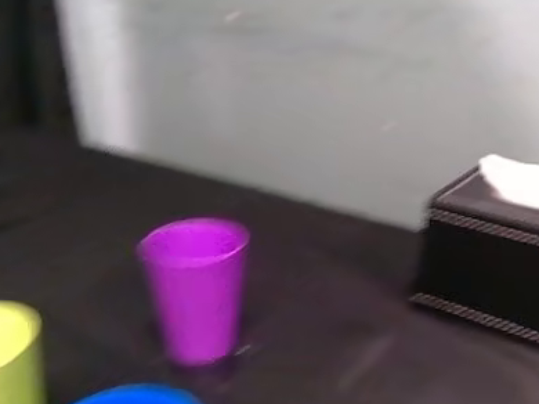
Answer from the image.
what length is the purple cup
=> ~9.8 centimetres
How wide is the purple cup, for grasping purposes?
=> ~5.7 centimetres
